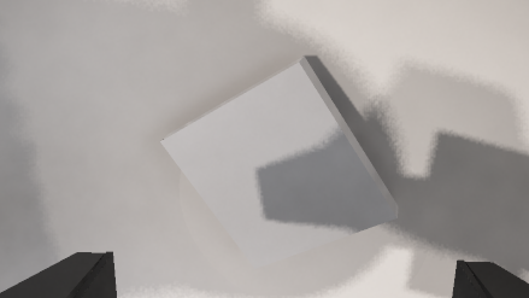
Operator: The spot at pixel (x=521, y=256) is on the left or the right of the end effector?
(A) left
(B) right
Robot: B
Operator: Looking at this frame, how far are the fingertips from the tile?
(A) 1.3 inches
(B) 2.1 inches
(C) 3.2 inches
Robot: A
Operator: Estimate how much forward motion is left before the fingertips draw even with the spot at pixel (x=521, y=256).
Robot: 0.6 inches
